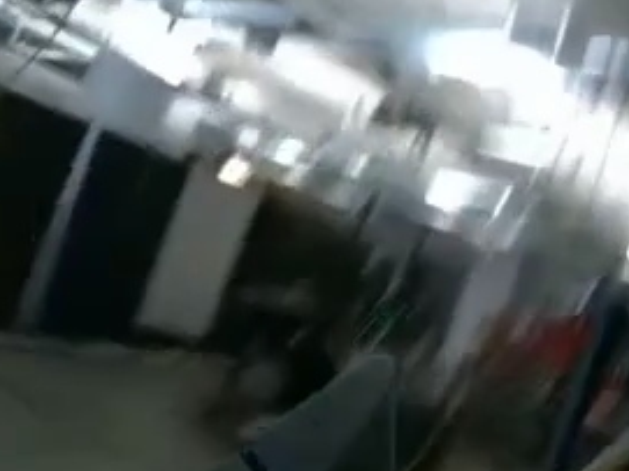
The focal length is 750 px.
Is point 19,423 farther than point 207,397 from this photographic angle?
No

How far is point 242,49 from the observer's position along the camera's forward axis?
470.7 cm

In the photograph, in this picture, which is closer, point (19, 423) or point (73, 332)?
point (19, 423)

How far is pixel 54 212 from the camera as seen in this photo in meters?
4.488

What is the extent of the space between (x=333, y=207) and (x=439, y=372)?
1208mm

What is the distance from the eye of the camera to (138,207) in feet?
15.520

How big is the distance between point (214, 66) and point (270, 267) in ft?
4.100

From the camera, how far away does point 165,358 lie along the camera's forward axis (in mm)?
4902

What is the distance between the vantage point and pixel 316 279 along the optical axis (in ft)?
14.575

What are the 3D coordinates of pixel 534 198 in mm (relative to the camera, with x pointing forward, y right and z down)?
(3882, 1175, -200)

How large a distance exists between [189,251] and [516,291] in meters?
2.090

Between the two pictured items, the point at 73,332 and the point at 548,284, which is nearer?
the point at 548,284

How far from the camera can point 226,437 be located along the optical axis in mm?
4143

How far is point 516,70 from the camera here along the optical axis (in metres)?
3.958

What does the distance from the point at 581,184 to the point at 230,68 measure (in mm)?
2218

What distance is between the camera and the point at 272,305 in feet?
14.978

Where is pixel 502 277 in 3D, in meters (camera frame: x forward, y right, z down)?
(3.846, 0.989, 0.218)

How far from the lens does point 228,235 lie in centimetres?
488.0

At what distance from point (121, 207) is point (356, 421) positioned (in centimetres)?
473.5

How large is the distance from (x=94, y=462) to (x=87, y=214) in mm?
1623

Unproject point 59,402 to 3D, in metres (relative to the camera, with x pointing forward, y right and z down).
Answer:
(4.023, -1.254, 0.843)
